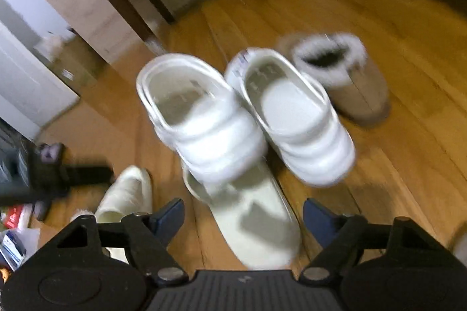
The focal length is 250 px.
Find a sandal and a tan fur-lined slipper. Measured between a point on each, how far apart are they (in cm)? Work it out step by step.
Sandal: at (255, 223), depth: about 27.1 cm
Tan fur-lined slipper: at (346, 73), depth: about 24.9 cm
Offset across the image: about 19.4 cm
Depth offset = 27.1 - 24.9 = 2.2 cm
Total distance = sqrt(offset across the image^2 + depth offset^2) = sqrt(19.4^2 + 2.2^2) = 19.5 cm
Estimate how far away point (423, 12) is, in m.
0.341
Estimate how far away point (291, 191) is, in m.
0.304
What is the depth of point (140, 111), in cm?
61.8
